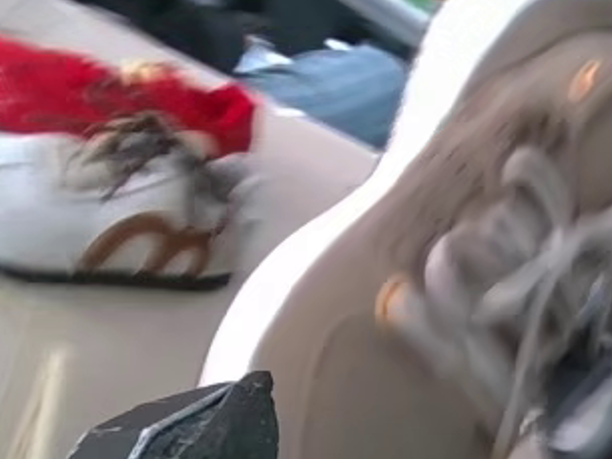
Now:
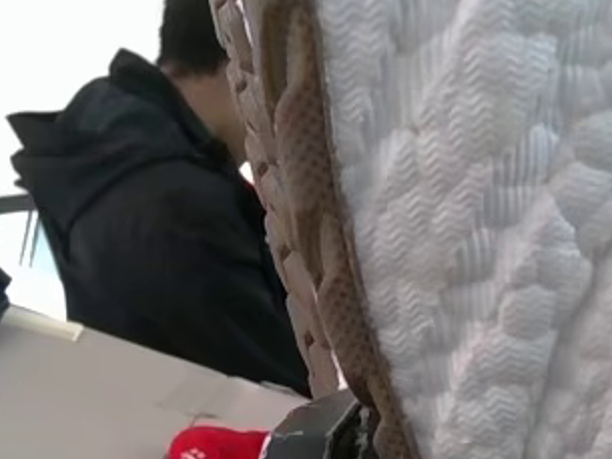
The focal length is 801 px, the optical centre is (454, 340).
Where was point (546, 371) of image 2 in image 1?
moved
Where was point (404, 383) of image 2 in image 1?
moved
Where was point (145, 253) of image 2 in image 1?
out of view
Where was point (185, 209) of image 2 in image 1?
out of view
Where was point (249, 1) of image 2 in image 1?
moved
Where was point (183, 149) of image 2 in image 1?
out of view
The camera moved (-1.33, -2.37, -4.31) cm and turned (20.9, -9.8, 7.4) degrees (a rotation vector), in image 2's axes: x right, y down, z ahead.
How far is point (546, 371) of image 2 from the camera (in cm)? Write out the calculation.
Same point in image 1: it moved, so can't triangulate
Estimated depth ~ 6.8 cm
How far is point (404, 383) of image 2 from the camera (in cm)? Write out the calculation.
Same point in image 1: it moved, so can't triangulate
Estimated depth ~ 6.8 cm
